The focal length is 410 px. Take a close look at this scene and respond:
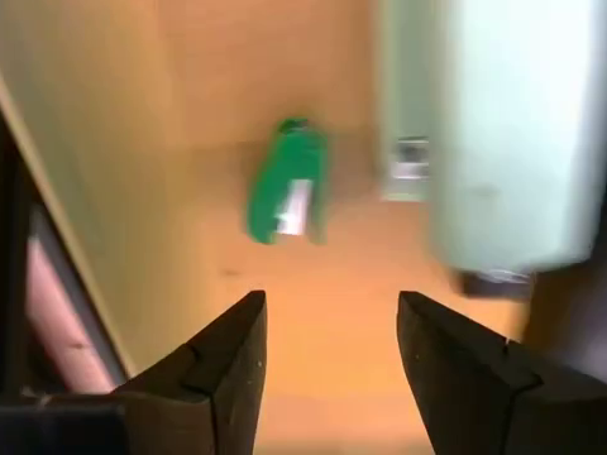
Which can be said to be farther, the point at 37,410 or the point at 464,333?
the point at 464,333

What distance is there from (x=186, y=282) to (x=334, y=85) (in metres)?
0.090

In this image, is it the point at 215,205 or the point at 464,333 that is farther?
the point at 215,205

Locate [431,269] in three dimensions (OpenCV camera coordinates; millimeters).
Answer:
(53, 18, 172)

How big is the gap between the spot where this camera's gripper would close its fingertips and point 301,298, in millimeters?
72

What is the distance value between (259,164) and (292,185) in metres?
0.015

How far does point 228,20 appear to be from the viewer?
0.395ft

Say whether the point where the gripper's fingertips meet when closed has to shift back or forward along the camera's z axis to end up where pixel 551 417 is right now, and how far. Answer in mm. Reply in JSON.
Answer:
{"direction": "back", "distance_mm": 57}

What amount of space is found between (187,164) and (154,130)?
16 mm

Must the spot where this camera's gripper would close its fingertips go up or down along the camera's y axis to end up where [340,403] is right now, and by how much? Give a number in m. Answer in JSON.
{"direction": "down", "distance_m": 0.076}

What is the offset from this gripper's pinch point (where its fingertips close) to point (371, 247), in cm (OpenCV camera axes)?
(2.0, -1.2, 5.6)

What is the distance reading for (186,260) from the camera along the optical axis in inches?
6.16

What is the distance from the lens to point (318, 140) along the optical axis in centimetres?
13.4

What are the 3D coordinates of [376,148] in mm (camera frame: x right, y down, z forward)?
(25, -27, 143)

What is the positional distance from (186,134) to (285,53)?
43 millimetres

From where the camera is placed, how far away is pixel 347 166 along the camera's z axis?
0.146 m

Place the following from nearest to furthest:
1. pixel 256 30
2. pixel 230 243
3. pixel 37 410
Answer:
pixel 37 410, pixel 256 30, pixel 230 243

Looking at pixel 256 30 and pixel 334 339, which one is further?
pixel 334 339

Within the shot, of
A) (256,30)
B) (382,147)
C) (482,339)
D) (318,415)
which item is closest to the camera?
(482,339)

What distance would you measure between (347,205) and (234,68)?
62 mm

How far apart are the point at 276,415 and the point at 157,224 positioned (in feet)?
0.464

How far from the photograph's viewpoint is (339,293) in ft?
0.587

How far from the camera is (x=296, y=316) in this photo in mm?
185

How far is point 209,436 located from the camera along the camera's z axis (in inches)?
2.24

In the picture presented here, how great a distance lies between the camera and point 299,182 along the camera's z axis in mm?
140

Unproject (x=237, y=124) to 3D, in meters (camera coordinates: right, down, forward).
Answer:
(-0.022, -0.035, 0.138)

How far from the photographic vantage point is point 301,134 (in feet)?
0.434
